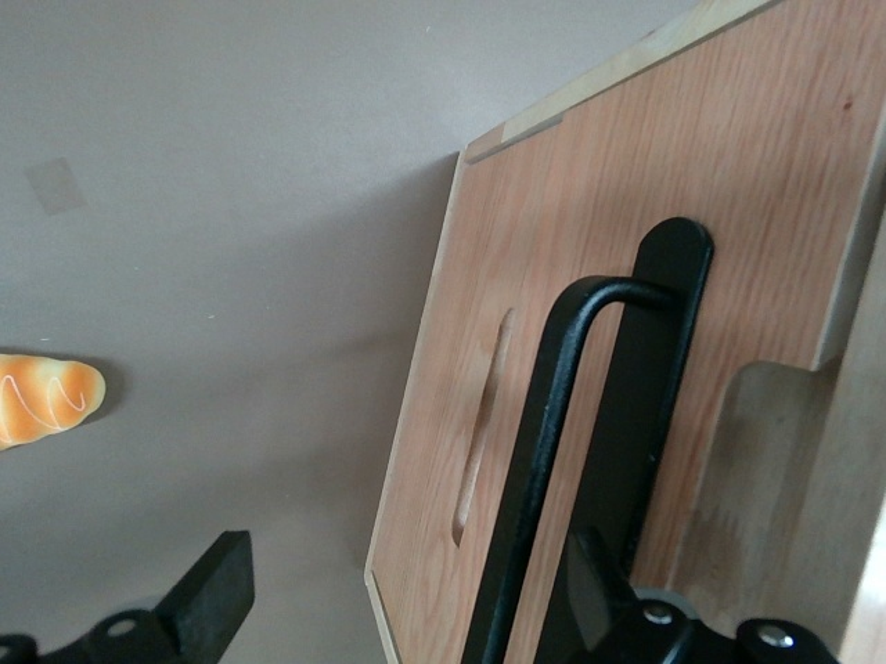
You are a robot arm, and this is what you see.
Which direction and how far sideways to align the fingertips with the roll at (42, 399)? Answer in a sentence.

That's 22.1 centimeters left.

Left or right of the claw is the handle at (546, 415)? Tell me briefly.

Right, no doubt.

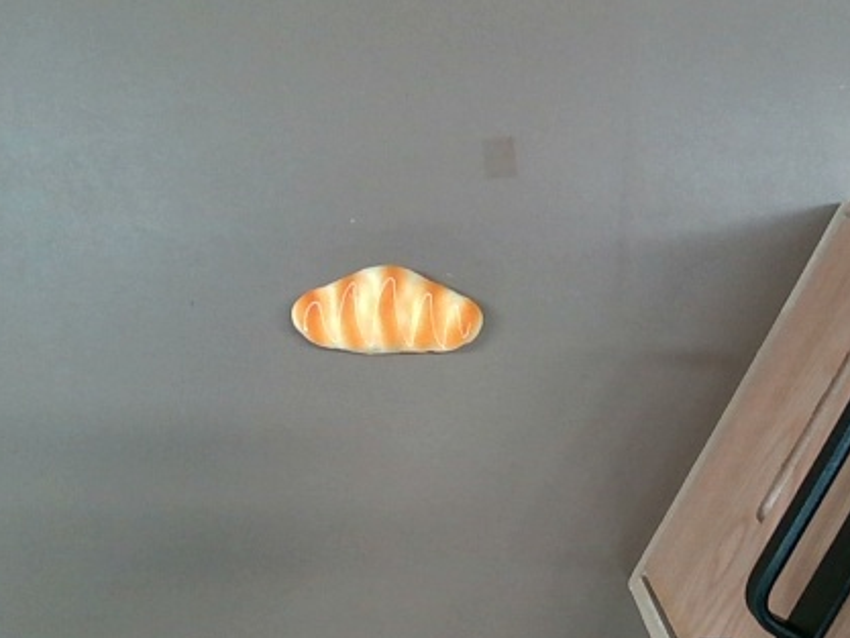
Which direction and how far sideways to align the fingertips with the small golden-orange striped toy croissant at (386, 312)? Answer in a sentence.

That's 7.8 centimeters left.

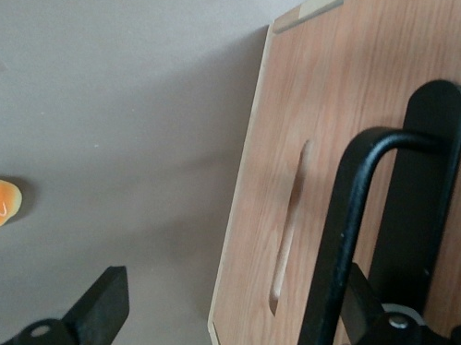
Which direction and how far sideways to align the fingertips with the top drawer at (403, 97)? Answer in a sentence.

That's 7.5 centimeters right.

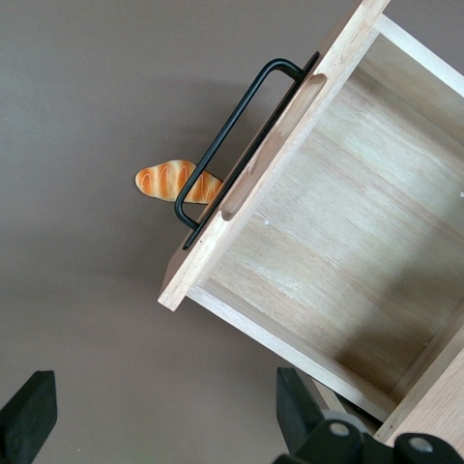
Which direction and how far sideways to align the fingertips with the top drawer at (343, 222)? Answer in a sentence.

That's 17.5 centimeters right.

